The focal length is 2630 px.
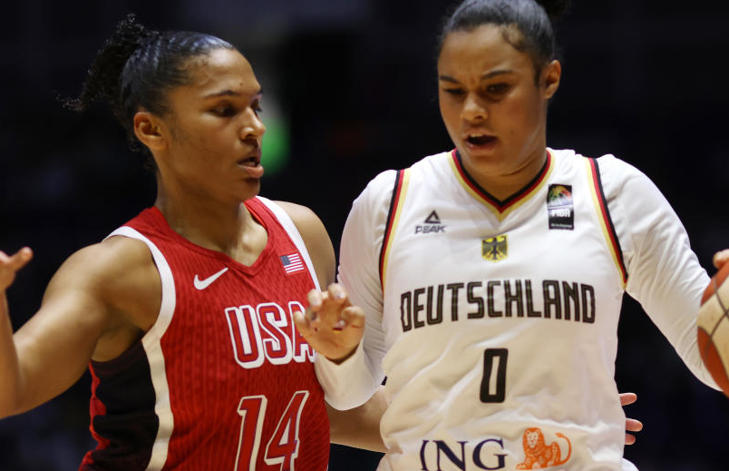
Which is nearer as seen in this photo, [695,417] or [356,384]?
[356,384]

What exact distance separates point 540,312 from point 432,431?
0.40 metres

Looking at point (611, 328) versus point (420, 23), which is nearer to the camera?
point (611, 328)

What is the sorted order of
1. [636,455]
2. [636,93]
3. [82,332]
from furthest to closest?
[636,93]
[636,455]
[82,332]

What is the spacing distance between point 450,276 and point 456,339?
0.18 metres

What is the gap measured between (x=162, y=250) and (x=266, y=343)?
333mm

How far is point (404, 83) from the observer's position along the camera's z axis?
1037 inches

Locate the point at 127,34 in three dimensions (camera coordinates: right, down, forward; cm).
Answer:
(-61, -52, 683)

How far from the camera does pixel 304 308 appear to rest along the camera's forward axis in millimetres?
6575

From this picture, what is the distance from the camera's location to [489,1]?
6.36 metres

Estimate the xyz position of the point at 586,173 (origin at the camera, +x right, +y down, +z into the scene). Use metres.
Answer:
(0.55, -0.15, 6.55)

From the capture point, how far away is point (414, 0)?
1045 inches

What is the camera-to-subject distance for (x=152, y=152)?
676 cm

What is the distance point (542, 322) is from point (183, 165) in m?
1.01

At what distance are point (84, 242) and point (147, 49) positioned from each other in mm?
15075

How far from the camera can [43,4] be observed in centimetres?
2701

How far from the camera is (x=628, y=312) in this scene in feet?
68.3

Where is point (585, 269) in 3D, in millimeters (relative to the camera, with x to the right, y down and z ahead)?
(527, 80, 6254)

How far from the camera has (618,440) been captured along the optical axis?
6405 millimetres

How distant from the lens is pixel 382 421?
6.54m

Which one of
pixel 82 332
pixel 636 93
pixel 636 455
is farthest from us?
pixel 636 93

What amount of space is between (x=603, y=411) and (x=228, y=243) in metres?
1.04

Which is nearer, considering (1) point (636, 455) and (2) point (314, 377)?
(2) point (314, 377)
